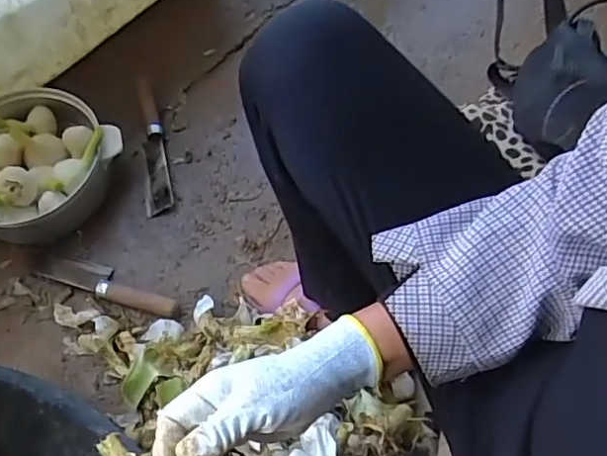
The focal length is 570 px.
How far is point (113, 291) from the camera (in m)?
0.769
